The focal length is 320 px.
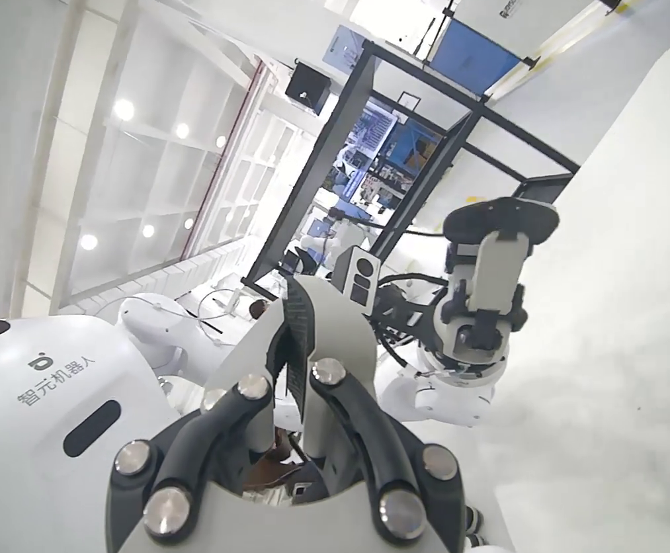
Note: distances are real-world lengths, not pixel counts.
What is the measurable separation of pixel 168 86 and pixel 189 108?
449mm

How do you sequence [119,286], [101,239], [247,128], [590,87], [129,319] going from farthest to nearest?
1. [247,128]
2. [119,286]
3. [101,239]
4. [590,87]
5. [129,319]

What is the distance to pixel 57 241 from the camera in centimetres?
269.3

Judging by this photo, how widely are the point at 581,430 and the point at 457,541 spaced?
0.33 metres

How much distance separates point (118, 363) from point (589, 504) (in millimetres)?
469

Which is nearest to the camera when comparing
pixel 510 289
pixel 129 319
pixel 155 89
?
pixel 510 289

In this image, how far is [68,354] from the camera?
29.9 cm

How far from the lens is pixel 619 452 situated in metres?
0.26

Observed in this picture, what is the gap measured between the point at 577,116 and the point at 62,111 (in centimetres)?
364.6

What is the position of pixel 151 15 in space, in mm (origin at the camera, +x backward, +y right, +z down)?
(-2548, -1616, -2324)

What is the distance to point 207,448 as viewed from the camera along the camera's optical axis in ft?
0.22

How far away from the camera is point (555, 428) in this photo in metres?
0.33

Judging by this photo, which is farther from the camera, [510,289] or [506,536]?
[506,536]

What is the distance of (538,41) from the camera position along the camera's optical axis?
2600 mm

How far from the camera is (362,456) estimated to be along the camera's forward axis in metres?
0.07

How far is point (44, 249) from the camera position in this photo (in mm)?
2724

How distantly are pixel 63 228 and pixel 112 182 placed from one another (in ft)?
2.48

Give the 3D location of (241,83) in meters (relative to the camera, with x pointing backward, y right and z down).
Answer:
(-4.154, -1.268, -2.603)

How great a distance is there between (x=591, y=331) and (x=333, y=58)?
3.35 m

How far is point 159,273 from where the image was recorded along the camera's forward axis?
172.64 inches

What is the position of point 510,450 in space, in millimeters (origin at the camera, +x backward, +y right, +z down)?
(-359, 190, 190)

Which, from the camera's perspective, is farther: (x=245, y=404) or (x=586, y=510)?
(x=586, y=510)

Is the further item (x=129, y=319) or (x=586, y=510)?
(x=129, y=319)
